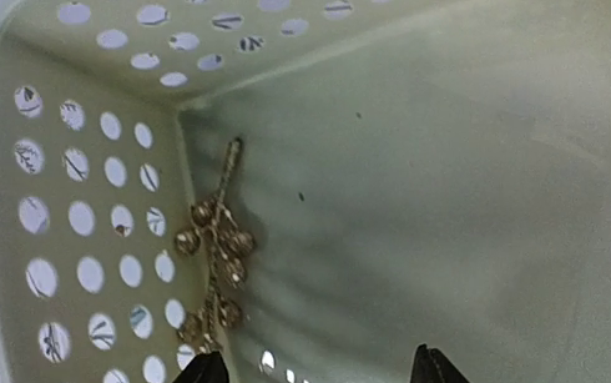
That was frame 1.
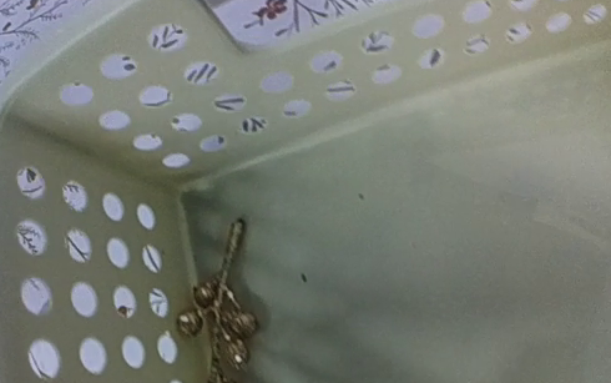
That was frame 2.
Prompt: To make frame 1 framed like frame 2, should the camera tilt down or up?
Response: up

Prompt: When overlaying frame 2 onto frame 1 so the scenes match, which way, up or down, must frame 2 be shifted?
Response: up

